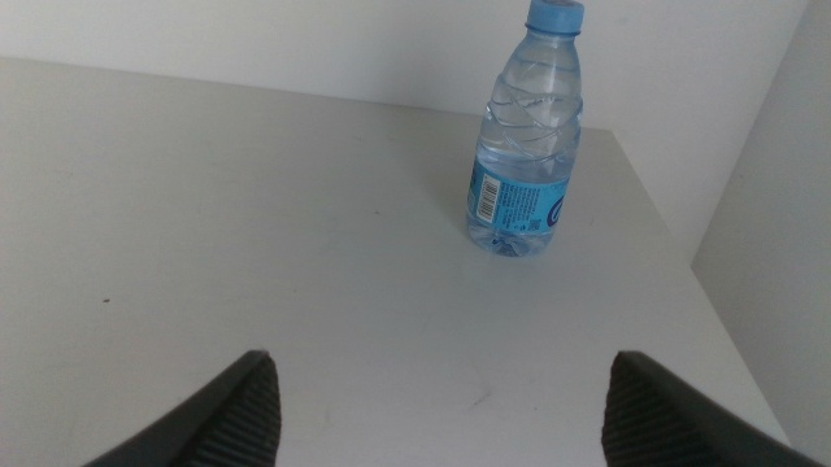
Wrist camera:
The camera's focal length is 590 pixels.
Compute the distance along the gripper's forward axis from the finger tips to the bottle. Give it in centimeters. Tell me briefly.
Answer: 26.4 centimetres forward.
Left or right of the claw is the bottle? Tell me briefly.
Answer: right
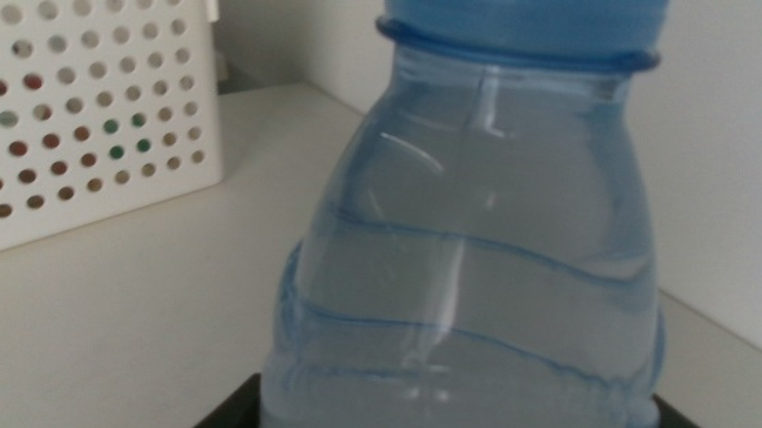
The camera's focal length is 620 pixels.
Compute the distance along the gripper's forward axis from the finger tips to the white perforated plastic basket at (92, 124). Give it in centimeters. Tell me briefly.
Answer: 23.3 centimetres forward.
Left or right of the claw is the bottle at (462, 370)? Tell me briefly.
Answer: right
